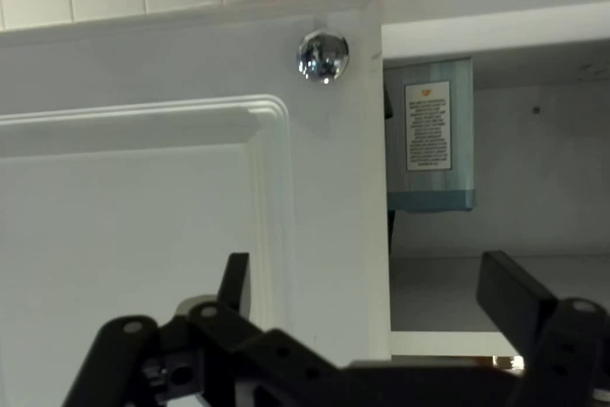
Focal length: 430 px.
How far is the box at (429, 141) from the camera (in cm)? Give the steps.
True span ≈ 13.3 cm
Edges: (428, 64), (431, 211)
Apparent span = √((431 − 428)² + (211 − 64)²) = 147 px
Distance = focal length × true span ÷ apparent span = 430 × 13.3 ÷ 147 = 38.9 cm
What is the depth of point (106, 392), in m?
0.085
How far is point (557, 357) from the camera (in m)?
0.088
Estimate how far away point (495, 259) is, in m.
0.148
